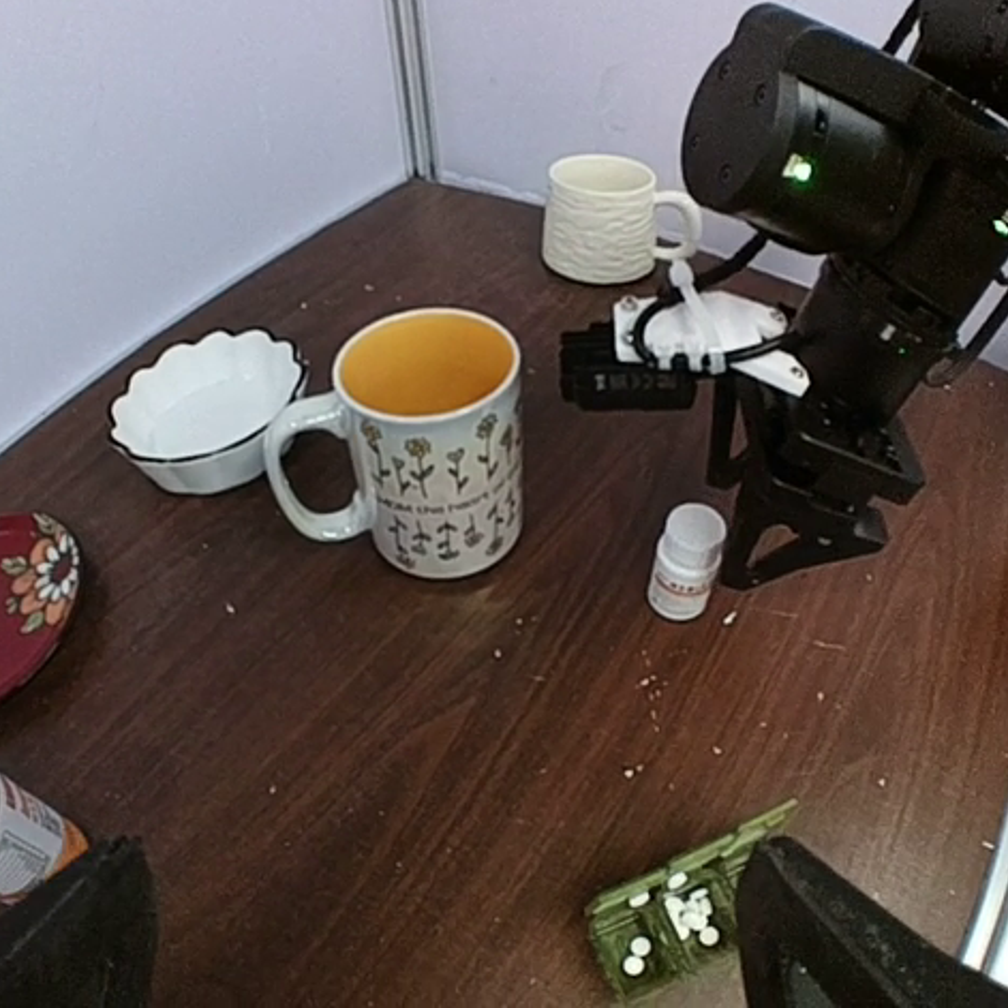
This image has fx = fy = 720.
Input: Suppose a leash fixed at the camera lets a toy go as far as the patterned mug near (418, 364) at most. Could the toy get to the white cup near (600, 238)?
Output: no
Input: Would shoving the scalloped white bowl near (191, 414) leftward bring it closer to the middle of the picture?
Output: no
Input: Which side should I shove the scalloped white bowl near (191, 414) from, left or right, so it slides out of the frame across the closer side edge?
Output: right
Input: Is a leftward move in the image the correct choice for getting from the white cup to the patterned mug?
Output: yes
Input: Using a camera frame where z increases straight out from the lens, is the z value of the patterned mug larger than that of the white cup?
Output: no
